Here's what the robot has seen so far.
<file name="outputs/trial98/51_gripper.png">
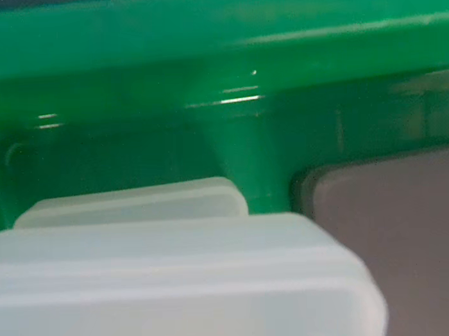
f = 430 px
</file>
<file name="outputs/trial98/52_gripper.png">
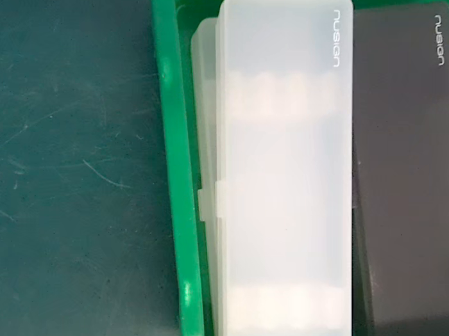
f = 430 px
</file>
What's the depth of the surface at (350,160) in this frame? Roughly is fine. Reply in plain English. In this image, the depth of the surface at (350,160) is roughly 238 millimetres.
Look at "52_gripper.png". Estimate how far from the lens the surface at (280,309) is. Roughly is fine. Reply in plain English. The surface at (280,309) appears at a camera distance of 223 millimetres.
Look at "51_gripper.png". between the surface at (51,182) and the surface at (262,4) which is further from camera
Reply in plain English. Looking at the surface at (51,182) and the surface at (262,4), the one further back is the surface at (51,182).
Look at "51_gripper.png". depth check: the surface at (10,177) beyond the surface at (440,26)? Yep.
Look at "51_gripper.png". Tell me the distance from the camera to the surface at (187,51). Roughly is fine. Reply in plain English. The distance between the lens and the surface at (187,51) is 86 millimetres.
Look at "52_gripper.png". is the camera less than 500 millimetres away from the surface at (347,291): Yep.
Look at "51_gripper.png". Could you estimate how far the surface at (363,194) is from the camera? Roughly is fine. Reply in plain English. Relative to the camera, the surface at (363,194) sits at a depth of 125 millimetres.
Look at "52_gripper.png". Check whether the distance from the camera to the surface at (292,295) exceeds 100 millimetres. Yep.
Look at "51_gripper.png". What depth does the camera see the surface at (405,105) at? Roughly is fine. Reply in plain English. The camera sees the surface at (405,105) at a depth of 152 millimetres.
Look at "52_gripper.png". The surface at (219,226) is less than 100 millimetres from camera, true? Nope.
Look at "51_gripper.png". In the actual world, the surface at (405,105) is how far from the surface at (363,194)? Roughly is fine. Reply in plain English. Straight-line distance, the surface at (405,105) to the surface at (363,194): 42 millimetres.
